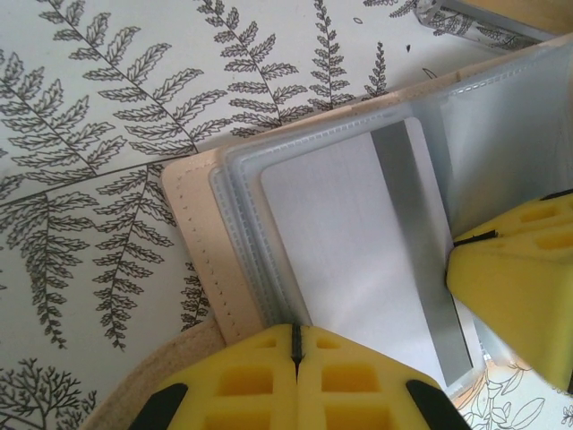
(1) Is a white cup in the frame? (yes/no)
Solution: No
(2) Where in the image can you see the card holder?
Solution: (192, 251)
